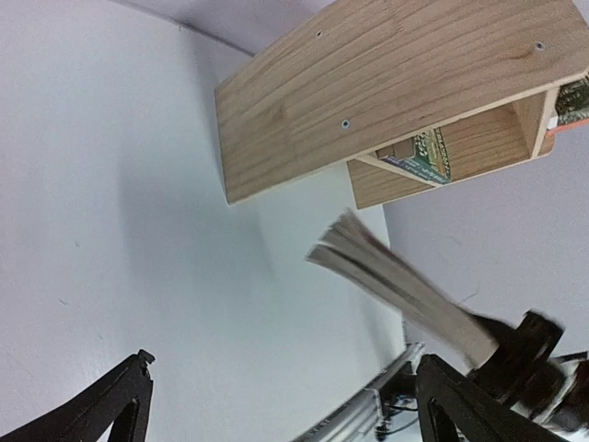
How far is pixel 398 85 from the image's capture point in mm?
277

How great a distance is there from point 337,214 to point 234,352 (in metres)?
0.375

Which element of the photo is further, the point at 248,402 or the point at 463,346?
the point at 248,402

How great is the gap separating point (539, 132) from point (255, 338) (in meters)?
0.492

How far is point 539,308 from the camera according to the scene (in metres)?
0.615

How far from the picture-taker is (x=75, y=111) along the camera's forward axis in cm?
29.7

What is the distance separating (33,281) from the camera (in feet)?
0.759

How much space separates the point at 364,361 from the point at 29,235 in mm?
643

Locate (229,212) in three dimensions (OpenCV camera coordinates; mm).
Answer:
(-81, -6, 446)

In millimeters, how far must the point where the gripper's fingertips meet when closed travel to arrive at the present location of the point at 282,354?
395

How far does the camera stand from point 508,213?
0.673 m

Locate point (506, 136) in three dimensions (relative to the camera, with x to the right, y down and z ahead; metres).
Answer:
(0.437, -0.157, 0.502)

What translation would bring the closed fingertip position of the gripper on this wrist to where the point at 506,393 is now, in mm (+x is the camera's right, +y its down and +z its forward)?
(191, 101, 101)

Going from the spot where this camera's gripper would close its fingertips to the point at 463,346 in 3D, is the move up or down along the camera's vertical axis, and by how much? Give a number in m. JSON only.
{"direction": "down", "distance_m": 0.056}

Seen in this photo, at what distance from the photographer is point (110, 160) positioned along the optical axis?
1.063ft

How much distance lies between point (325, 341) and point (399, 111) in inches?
16.51

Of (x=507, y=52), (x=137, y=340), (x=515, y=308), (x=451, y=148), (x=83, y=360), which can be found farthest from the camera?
(x=515, y=308)

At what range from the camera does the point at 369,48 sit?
0.296 meters

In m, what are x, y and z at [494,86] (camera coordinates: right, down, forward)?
(0.181, -0.113, 0.215)

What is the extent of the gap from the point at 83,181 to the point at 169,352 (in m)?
0.216

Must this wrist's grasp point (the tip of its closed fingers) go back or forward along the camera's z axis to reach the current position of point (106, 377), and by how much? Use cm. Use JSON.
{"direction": "back", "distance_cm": 2.0}

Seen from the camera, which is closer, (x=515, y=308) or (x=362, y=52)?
(x=362, y=52)

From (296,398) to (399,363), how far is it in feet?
1.324

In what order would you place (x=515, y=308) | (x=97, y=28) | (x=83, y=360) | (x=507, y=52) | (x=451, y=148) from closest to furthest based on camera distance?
(x=507, y=52), (x=83, y=360), (x=97, y=28), (x=451, y=148), (x=515, y=308)

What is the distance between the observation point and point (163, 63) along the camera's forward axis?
0.408 metres

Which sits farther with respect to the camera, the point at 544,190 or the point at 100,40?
the point at 544,190

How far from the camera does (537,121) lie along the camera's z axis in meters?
0.302
